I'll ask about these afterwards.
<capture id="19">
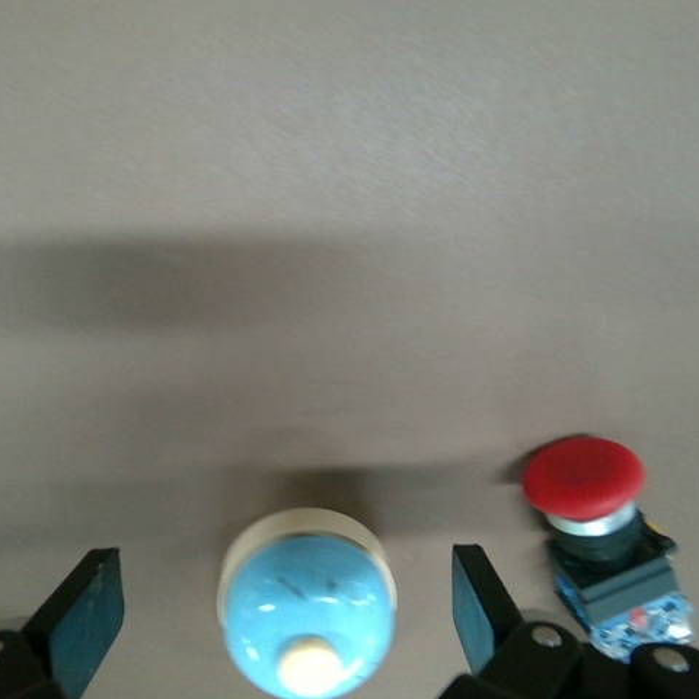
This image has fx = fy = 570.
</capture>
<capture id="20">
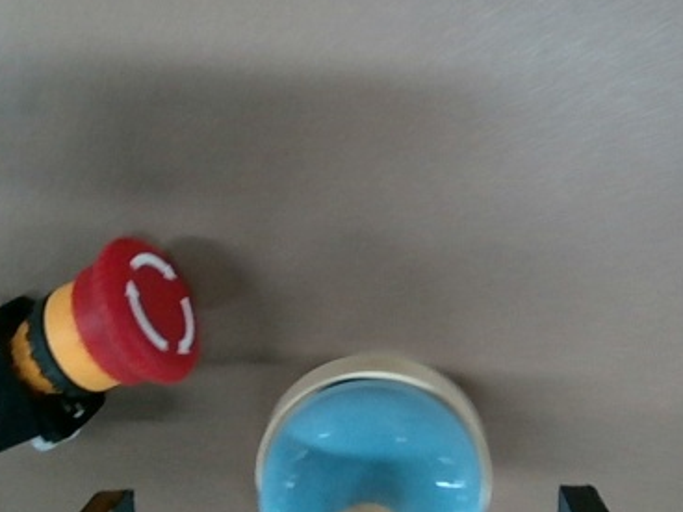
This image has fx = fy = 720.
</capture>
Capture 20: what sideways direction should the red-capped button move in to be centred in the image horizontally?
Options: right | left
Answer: right
